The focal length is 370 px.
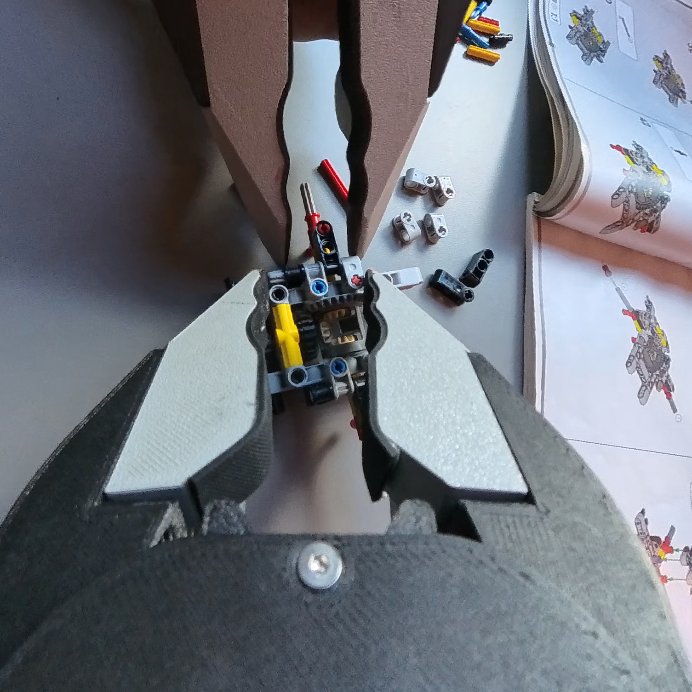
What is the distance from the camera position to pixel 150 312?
14.3 centimetres

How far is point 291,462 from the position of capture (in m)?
0.16

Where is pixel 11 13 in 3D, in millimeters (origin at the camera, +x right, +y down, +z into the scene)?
(-139, -138, 130)

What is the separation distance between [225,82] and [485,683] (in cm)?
13.5

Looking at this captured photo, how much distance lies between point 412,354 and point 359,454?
0.09 metres

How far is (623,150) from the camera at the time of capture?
8.18 inches

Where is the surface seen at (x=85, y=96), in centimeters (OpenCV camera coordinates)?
(-11.0, -10.6, 13.8)

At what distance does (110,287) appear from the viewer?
0.14 m

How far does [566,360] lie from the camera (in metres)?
0.22

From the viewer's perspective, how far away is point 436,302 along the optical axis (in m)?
0.19

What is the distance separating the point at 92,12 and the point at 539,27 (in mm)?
270

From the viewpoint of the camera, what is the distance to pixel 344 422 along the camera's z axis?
16.9cm

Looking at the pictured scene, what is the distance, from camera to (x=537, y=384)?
20.6 cm

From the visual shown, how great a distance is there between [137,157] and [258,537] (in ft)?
0.53

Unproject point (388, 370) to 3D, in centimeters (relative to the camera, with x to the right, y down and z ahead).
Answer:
(1.0, 0.5, 9.0)

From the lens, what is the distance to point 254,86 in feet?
0.33

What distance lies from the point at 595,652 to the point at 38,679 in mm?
62

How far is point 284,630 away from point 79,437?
5.2cm
